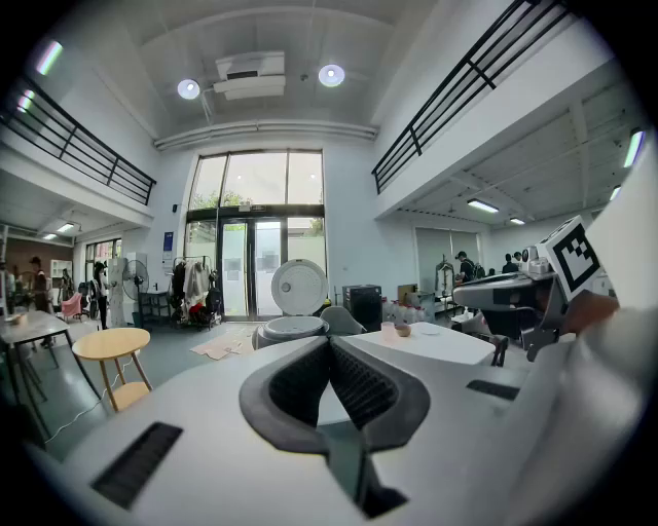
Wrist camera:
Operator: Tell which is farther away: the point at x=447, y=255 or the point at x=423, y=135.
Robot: the point at x=447, y=255
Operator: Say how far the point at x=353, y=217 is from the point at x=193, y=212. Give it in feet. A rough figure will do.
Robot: approx. 15 ft
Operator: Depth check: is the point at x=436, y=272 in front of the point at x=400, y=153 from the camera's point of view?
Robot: no
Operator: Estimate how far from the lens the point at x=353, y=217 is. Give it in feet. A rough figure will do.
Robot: approx. 13 ft
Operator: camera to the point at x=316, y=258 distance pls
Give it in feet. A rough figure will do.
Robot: approx. 13 ft
